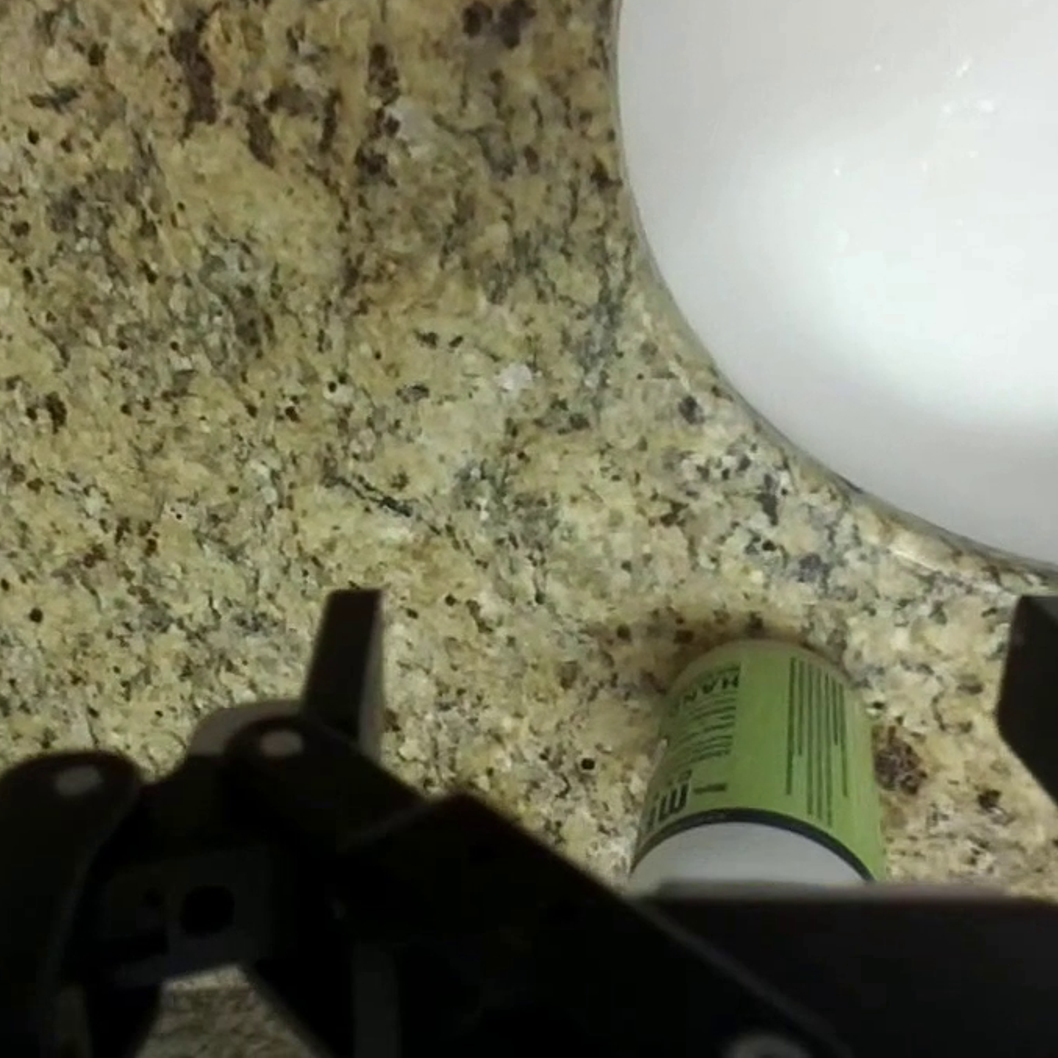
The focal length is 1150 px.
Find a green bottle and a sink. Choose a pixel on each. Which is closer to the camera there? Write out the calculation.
Green bottle: pixel (760, 747), depth ≈ 31.6 cm
Sink: pixel (893, 275), depth ≈ 44.8 cm
Depths: 31.6 < 44.8
Answer: green bottle
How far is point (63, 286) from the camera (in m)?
0.402
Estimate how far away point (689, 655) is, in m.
0.393
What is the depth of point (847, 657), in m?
0.377
